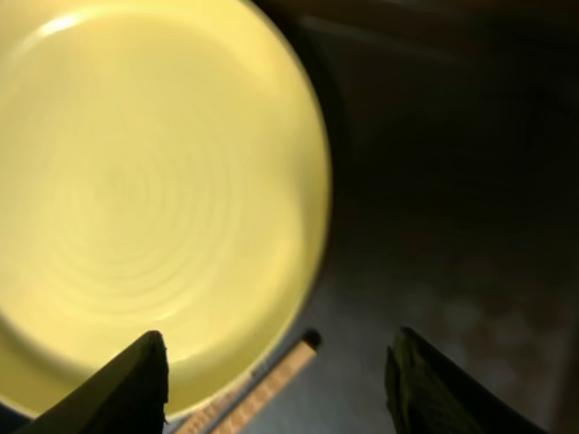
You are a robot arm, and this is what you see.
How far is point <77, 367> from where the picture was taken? Roughly 17.7 centimetres.
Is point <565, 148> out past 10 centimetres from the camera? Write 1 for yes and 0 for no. 1
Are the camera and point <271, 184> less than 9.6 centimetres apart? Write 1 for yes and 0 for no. 0
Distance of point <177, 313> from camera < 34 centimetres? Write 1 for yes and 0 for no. 1
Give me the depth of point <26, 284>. Roughly 18.1 centimetres.
